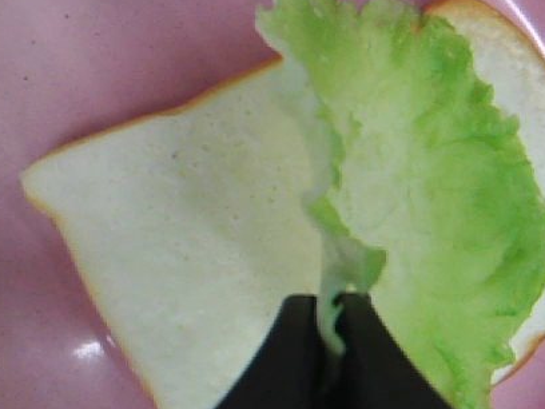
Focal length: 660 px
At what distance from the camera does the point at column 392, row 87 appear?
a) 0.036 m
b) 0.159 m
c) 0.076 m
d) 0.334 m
b) 0.159 m

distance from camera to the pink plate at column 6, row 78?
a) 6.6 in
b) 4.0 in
a) 6.6 in

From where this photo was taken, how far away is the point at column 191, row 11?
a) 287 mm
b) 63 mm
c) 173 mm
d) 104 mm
c) 173 mm

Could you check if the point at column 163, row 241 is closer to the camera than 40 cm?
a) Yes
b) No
a) Yes

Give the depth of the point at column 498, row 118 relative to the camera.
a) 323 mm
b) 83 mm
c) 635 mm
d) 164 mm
d) 164 mm

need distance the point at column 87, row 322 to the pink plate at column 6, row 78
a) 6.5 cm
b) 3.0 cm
a) 6.5 cm

